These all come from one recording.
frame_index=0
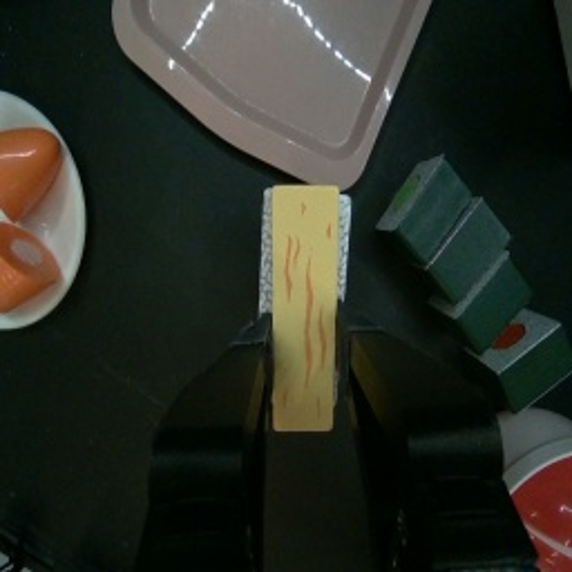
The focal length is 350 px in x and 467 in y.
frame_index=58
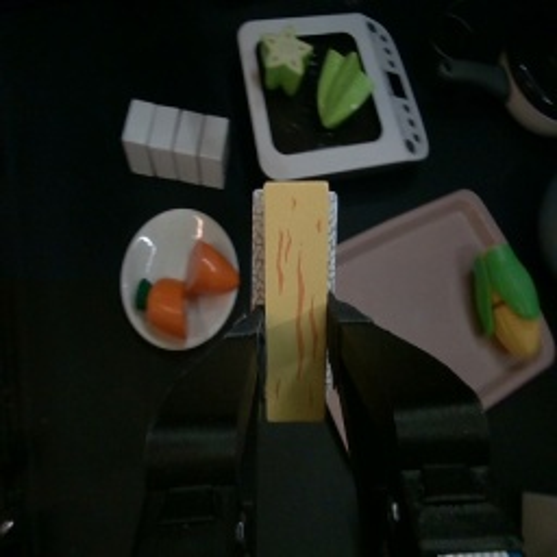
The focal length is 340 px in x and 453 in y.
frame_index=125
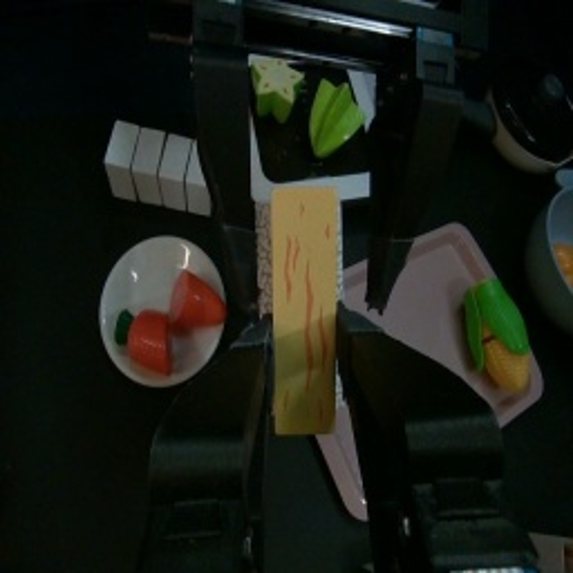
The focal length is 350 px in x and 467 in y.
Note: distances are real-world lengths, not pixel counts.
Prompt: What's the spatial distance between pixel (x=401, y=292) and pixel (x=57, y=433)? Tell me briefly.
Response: The distance from pixel (x=401, y=292) to pixel (x=57, y=433) is 0.285 m.

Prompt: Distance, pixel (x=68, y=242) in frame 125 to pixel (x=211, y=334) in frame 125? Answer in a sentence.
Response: The estimated distance from pixel (x=211, y=334) in frame 125 to pixel (x=68, y=242) in frame 125 is 0.134 m.

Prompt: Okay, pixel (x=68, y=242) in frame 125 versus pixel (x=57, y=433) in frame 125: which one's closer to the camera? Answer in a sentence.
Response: Between pixel (x=68, y=242) in frame 125 and pixel (x=57, y=433) in frame 125, the one that comes first in depth is pixel (x=57, y=433) in frame 125.

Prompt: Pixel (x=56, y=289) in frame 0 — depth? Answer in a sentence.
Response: Looking through the camera, pixel (x=56, y=289) in frame 0 is about 0.181 m away.

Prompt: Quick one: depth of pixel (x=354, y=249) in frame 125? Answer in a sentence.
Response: The distance between the lens and pixel (x=354, y=249) in frame 125 is 0.332 m.

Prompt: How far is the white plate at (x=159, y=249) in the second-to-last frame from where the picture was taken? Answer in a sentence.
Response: Relative to the camera, the white plate at (x=159, y=249) in the second-to-last frame sits at a depth of 0.285 m.

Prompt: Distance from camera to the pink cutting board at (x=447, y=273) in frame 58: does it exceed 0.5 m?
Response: No.

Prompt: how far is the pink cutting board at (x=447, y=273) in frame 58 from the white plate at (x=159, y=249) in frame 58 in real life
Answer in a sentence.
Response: In the real scene, the white plate at (x=159, y=249) in frame 58 and the pink cutting board at (x=447, y=273) in frame 58 are separated by 0.260 m, point to point.

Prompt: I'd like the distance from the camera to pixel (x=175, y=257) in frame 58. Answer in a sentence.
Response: The distance from the camera to pixel (x=175, y=257) in frame 58 is 0.287 m.

